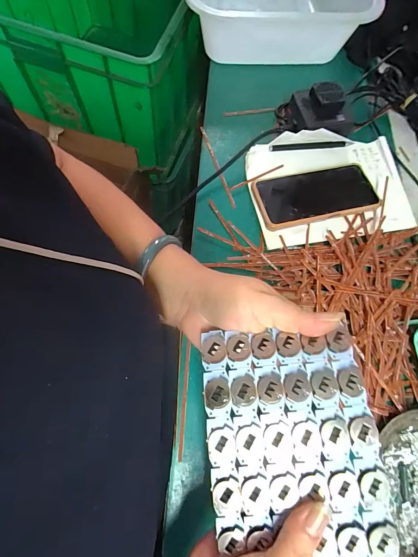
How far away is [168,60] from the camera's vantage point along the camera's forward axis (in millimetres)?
599

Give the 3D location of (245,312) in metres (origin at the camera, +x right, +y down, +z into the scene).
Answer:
(0.026, 0.024, 0.215)

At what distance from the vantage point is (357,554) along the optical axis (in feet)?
0.587

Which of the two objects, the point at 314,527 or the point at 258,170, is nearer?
the point at 314,527

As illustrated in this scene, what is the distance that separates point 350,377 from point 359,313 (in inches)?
6.64

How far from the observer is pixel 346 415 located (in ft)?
0.638

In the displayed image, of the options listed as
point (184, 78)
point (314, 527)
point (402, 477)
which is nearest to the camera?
point (314, 527)

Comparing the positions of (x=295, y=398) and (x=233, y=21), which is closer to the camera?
(x=295, y=398)

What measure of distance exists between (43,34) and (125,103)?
0.564 feet

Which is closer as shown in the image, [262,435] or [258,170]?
[262,435]

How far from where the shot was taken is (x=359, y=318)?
34.5cm

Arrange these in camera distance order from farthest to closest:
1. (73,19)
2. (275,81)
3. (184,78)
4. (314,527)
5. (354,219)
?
1. (73,19)
2. (184,78)
3. (275,81)
4. (354,219)
5. (314,527)

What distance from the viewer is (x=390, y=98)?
0.477 m

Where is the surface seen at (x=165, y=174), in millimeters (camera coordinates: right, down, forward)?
(-129, -309, 892)

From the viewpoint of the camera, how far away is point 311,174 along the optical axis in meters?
0.412

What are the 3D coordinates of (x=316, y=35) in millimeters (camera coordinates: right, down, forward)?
(163, -368, 453)

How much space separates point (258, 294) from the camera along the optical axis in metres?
0.221

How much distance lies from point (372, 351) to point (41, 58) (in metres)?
0.784

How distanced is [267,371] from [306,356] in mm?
30

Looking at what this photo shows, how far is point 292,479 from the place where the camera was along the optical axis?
0.613 feet

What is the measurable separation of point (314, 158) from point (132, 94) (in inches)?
16.30

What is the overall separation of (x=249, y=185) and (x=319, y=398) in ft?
0.984

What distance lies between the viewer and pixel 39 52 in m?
0.590
